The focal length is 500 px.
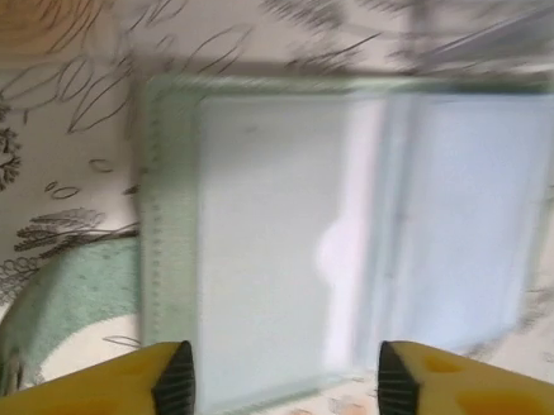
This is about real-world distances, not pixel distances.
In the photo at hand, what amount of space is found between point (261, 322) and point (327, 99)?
7.0 centimetres

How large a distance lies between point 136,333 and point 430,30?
0.123 metres

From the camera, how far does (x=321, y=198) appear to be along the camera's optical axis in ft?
0.489

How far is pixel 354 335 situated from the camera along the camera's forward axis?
173mm

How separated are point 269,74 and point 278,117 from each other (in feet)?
0.039

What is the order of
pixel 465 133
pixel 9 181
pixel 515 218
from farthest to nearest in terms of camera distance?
pixel 515 218 → pixel 465 133 → pixel 9 181

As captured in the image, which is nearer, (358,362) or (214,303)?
(214,303)

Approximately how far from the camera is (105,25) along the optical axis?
0.107 metres

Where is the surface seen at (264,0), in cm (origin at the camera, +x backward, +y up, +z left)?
(-12.2, 5.2, 0.3)

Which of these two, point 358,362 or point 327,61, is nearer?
point 327,61

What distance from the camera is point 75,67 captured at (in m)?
0.107

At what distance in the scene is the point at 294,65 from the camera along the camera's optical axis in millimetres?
132

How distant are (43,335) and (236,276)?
5.2cm

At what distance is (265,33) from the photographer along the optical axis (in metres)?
0.125

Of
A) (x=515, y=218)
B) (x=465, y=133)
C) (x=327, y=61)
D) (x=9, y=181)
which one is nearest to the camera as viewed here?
(x=9, y=181)

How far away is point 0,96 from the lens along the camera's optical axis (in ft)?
0.336

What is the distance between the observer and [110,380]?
76 mm

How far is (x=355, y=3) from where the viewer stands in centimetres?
13.4

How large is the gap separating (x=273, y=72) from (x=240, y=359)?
0.284 ft

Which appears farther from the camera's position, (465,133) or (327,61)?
(465,133)

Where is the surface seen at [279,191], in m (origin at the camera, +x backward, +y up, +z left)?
(-0.142, 0.005, -0.001)

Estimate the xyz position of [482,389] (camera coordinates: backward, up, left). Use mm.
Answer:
(-72, -26, -30)
